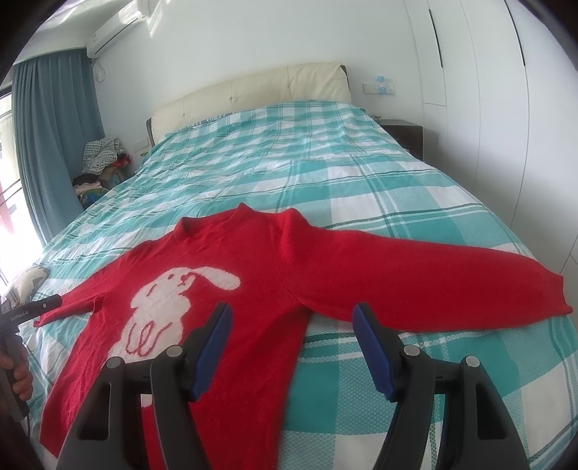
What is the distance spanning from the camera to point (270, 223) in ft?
1.125

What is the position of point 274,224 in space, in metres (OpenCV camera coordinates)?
(-0.022, -0.016, 0.338)

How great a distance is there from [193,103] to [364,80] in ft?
4.315

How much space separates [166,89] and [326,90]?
4.587 ft

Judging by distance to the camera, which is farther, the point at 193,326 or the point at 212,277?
the point at 212,277

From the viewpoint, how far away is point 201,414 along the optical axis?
0.429 ft

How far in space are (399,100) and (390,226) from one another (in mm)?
1729

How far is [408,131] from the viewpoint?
3.996 feet

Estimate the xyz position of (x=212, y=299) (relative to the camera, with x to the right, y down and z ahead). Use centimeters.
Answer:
(-9.1, 7.6, 24.8)

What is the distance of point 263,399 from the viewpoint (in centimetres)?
13.9

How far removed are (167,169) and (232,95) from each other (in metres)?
0.732

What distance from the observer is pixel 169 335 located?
8.20 inches

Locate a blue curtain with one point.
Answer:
(52, 136)

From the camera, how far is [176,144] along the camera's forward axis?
1.381 metres

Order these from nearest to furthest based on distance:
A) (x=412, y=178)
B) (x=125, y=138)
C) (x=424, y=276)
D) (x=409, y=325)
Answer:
(x=409, y=325)
(x=424, y=276)
(x=412, y=178)
(x=125, y=138)

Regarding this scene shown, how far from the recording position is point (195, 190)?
631mm

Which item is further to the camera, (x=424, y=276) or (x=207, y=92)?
(x=207, y=92)

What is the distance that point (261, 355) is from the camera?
17.7 cm
